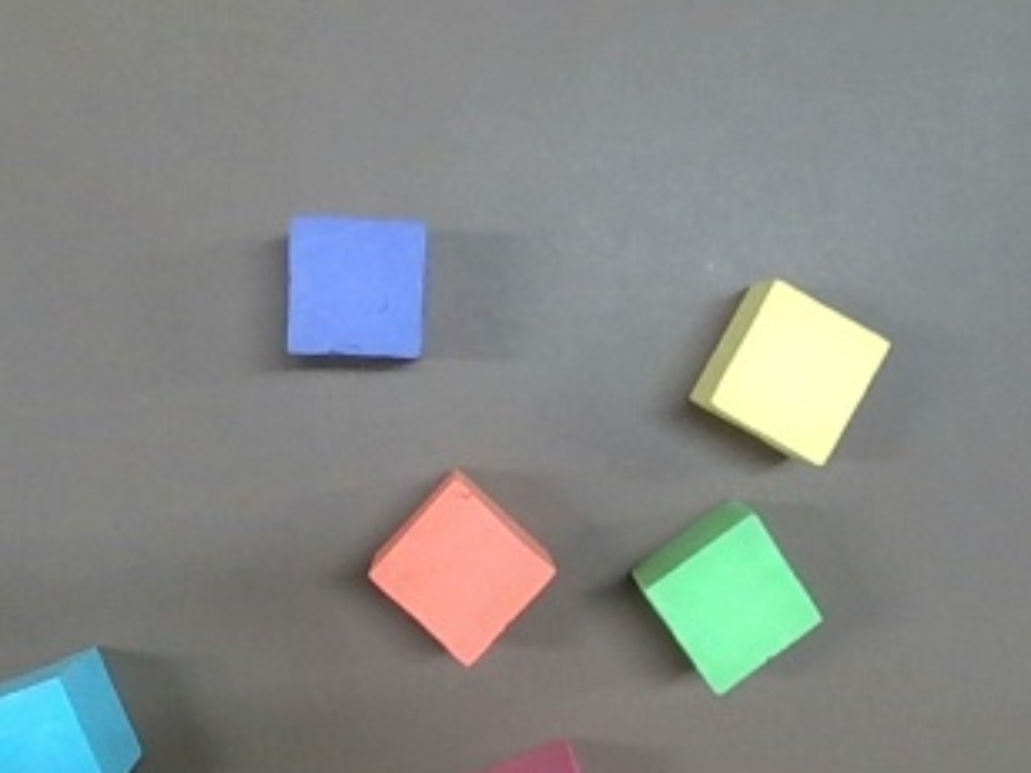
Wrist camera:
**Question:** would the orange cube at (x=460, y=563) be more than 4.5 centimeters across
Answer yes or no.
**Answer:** Yes

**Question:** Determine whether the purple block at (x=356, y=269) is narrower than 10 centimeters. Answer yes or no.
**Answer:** Yes

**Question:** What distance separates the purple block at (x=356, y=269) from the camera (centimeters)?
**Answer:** 56

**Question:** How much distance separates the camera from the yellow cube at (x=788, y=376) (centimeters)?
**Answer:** 56

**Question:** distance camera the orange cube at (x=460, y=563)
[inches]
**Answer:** 23

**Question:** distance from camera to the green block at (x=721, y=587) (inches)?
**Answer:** 22

